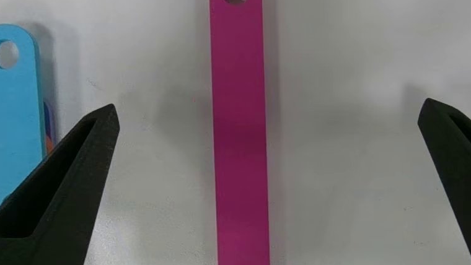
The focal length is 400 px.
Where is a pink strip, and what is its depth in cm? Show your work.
Pixel: (236, 19)
Opposite edges: (214, 157), (266, 155)
Apparent span = sqrt((266 - 214)^2 + (157 - 155)^2) = 52 px
Real span ≈ 1.7 cm
Distance = focal length * real span / apparent span = 400 * 1.7 / 52 = 13.1 cm
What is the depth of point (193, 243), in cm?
14.2
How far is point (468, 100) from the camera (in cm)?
14.2
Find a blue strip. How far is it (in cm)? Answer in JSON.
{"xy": [7, 87], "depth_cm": 13.0}
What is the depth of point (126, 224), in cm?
14.2
